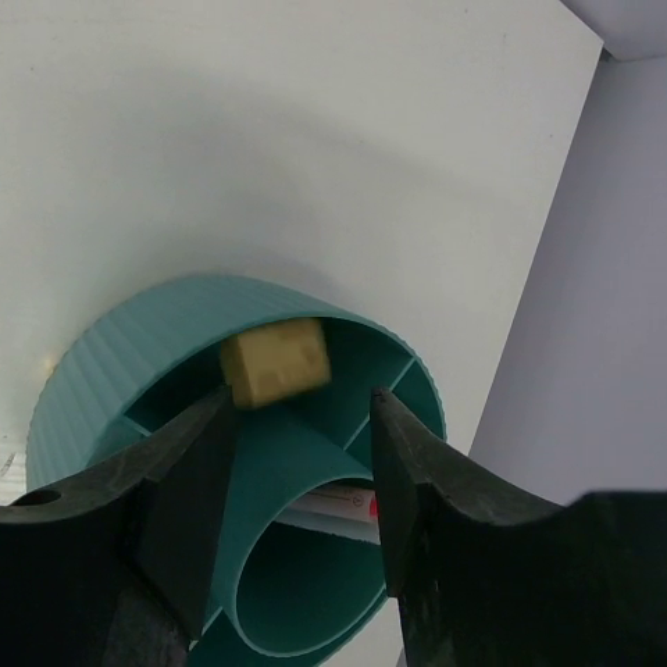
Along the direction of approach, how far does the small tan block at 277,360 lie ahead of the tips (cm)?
2.0 cm from the fingertips.
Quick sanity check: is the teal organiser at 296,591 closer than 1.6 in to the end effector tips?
no
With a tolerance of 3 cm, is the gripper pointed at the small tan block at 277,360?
yes
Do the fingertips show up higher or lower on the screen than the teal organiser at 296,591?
The fingertips are higher in the image.
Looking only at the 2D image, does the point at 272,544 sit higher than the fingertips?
No.
